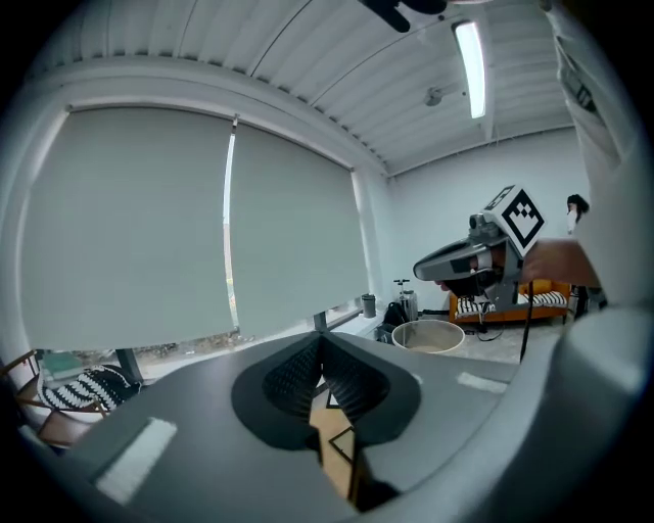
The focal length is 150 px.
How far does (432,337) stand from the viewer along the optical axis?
1268 millimetres

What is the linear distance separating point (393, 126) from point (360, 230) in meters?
1.63

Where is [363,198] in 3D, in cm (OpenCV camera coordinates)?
(59.3, -91.1, 218.0)

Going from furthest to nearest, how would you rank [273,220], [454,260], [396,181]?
1. [396,181]
2. [273,220]
3. [454,260]

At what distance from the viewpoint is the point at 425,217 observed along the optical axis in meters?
2.43

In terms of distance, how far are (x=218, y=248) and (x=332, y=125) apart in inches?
75.57

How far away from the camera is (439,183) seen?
219.3 centimetres

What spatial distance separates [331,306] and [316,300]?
0.749 feet

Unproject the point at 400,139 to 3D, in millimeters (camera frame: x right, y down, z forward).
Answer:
(1218, -1918, 1946)

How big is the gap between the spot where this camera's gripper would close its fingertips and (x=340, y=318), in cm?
194.7

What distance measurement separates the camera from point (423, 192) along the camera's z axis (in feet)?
7.91

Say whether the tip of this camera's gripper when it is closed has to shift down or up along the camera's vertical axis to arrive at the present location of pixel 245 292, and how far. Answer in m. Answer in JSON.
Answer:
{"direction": "down", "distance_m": 0.188}

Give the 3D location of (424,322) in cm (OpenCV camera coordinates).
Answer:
(103.0, 64.1, 134.9)

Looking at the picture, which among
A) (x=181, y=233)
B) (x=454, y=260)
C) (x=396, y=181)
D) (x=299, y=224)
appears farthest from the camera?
(x=396, y=181)

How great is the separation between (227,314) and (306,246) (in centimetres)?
88.7

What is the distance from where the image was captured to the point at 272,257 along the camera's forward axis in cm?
122.0

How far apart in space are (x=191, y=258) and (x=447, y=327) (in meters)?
2.14

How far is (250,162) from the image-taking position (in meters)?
1.15

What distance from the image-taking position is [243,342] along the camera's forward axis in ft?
3.67

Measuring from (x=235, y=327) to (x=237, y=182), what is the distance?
110.8cm

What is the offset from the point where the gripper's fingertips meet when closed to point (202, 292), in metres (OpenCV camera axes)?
(-0.792, 0.163, 0.736)

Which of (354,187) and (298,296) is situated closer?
(298,296)

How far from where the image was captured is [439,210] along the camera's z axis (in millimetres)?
2250

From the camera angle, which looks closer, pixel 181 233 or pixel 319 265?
pixel 181 233

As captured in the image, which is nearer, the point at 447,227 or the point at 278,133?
the point at 278,133

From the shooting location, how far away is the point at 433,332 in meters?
1.27

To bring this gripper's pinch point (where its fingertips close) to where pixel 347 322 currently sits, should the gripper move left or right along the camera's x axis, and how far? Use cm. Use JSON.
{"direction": "right", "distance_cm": 30.3}
